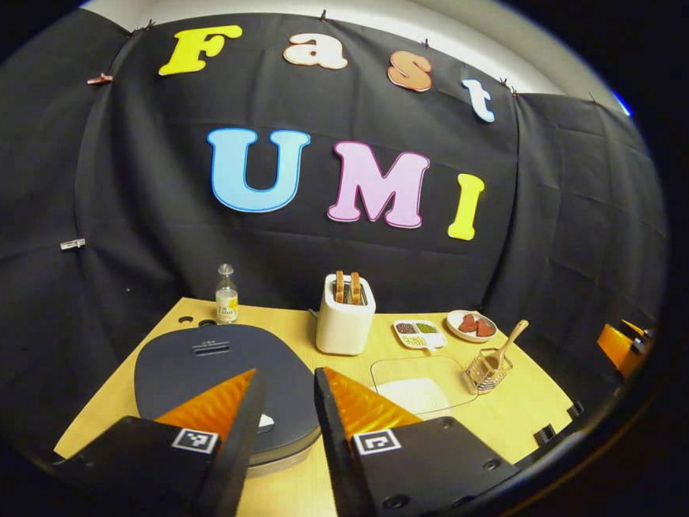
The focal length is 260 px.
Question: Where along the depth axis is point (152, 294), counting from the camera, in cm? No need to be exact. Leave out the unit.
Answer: 68

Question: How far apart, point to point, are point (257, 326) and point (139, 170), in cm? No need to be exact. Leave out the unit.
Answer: 69

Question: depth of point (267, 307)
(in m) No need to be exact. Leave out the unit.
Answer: 0.83

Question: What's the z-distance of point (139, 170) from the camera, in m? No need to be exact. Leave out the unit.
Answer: 0.57

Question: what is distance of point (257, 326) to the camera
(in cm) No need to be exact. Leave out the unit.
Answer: 65

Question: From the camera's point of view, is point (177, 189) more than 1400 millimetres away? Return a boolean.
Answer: False

